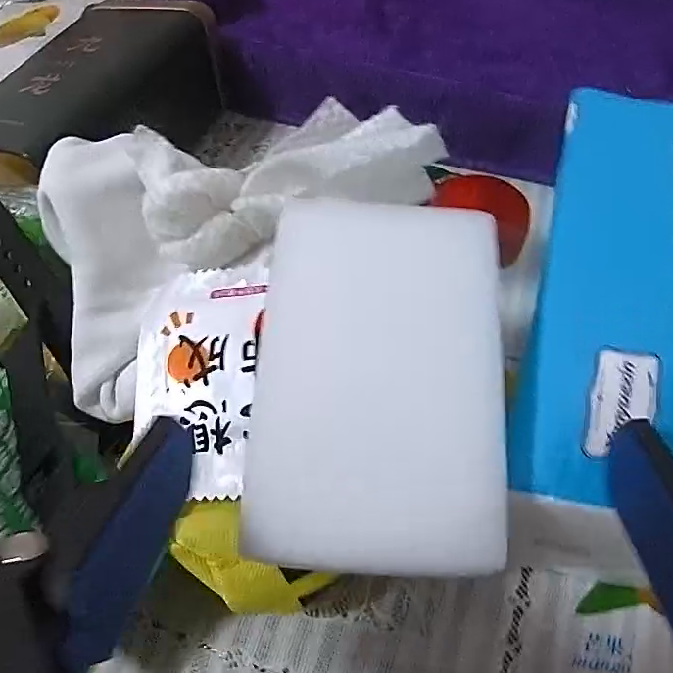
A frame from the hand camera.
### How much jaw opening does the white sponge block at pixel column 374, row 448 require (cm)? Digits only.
5.0

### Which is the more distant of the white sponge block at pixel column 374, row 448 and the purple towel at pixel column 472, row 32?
purple towel

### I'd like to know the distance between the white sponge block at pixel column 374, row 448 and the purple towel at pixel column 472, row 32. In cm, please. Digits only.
29.3

